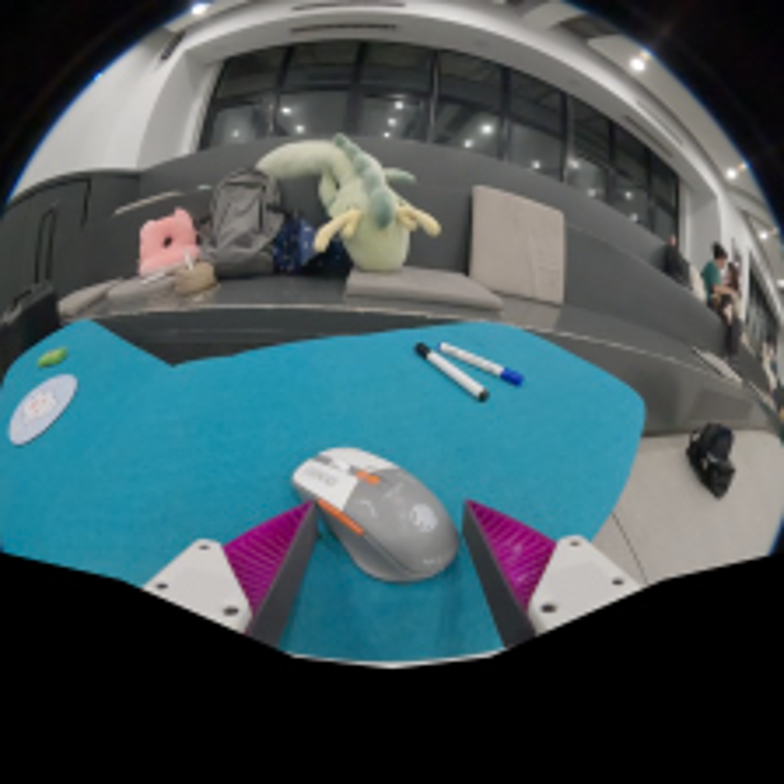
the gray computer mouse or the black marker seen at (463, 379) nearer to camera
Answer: the gray computer mouse
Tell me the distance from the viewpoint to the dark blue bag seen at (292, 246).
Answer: 96.6 cm
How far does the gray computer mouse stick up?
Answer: 4.5 cm
